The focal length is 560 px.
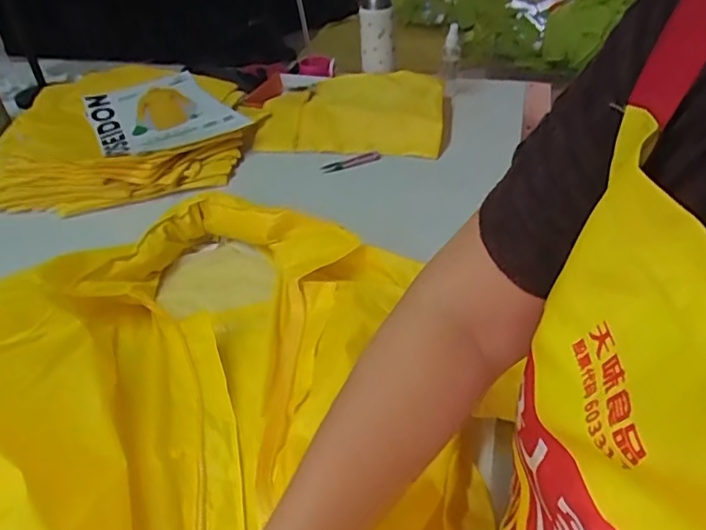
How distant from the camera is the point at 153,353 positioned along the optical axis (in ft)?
1.969

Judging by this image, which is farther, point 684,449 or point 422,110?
point 422,110

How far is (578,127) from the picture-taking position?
266 mm

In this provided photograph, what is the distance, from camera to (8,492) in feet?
1.237

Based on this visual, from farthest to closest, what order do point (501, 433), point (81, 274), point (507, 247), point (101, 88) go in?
point (101, 88)
point (81, 274)
point (501, 433)
point (507, 247)

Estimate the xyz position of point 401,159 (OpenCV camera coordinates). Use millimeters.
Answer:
(86, -188, 1001)

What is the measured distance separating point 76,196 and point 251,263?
1.094ft

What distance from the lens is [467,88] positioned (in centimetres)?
121.2

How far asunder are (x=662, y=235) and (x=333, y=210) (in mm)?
800

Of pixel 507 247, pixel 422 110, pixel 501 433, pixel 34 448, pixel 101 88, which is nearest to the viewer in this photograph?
pixel 507 247

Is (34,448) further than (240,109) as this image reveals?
No

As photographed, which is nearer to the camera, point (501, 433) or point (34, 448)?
point (34, 448)

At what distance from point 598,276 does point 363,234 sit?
81.6 centimetres

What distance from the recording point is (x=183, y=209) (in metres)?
0.725

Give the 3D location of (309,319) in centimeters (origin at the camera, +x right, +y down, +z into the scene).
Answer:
(-4.8, 5.9, 61.3)

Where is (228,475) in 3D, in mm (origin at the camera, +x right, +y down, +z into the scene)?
(-110, 186, 497)

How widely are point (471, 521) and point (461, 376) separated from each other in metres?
0.184

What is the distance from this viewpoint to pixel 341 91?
3.647 ft

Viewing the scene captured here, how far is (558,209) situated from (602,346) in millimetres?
74

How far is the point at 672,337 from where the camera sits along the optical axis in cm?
20.4

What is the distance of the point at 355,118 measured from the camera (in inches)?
40.45

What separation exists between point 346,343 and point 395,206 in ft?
1.936

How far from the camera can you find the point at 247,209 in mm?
724
